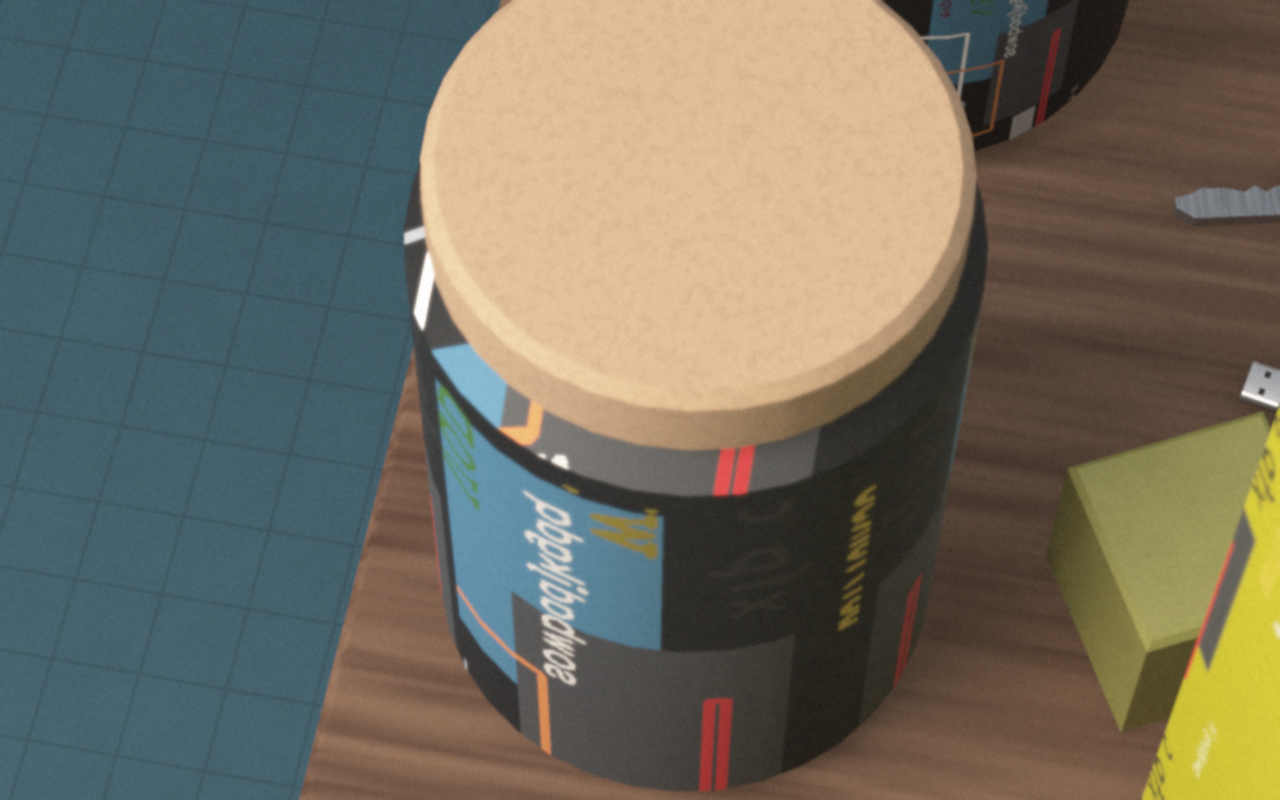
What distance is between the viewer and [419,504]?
584mm

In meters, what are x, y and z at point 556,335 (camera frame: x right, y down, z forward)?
(-0.011, -0.009, 0.449)

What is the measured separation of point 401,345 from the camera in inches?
51.52

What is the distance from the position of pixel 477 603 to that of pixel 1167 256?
0.155m

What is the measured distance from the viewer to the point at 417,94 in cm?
136.4

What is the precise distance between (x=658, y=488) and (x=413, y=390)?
0.142 m

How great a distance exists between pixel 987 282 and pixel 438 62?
0.788 m

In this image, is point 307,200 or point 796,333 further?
point 307,200

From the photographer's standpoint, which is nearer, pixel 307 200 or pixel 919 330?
pixel 919 330

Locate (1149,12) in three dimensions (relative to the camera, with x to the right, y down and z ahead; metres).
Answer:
(0.095, -0.072, 0.634)

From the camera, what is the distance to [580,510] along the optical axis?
0.471m

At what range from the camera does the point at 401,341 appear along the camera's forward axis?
4.296ft

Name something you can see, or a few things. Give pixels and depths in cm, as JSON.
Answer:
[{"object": "cube", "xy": [1151, 556], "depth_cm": 54.1}]

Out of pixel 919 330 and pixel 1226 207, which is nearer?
pixel 919 330

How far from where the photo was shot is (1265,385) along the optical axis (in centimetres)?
59.0

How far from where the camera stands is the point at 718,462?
45.9 centimetres

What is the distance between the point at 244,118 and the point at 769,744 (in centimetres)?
85.4

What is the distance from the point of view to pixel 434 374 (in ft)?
1.561
